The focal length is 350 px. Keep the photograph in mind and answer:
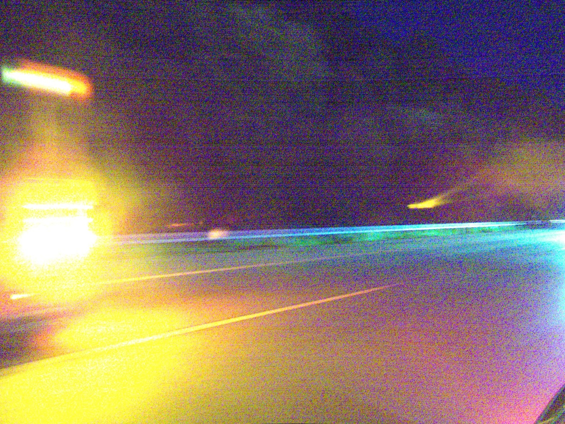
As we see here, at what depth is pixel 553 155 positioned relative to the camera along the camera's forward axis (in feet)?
200

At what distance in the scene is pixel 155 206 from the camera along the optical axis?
48.3 feet

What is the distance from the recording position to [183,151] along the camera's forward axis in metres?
17.7

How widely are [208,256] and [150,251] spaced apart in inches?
97.9

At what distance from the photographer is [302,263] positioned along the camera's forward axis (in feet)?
33.3

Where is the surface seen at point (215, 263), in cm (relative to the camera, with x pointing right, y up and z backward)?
(-192, -141, -1010)

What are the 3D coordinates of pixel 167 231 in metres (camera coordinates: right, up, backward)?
(-4.72, -0.79, -14.66)

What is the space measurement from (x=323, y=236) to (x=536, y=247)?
30.8ft

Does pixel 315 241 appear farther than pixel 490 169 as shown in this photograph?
No

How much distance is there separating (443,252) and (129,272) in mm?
10297

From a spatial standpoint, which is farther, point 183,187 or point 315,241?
point 315,241

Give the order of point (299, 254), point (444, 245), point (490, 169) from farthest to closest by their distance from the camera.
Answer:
1. point (490, 169)
2. point (444, 245)
3. point (299, 254)

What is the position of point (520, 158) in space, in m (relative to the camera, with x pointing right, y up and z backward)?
(34.34, 7.44, -49.22)

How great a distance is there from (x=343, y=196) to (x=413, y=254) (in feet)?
33.1

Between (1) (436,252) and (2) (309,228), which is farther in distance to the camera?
(2) (309,228)

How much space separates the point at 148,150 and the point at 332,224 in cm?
1058

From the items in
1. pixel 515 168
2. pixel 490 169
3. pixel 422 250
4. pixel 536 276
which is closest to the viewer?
pixel 536 276

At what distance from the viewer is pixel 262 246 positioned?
14981 mm

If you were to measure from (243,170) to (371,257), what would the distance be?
317 inches

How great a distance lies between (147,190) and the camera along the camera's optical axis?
15.2 m

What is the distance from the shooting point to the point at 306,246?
596 inches

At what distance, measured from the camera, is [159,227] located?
1437 cm

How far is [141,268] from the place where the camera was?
9178 mm
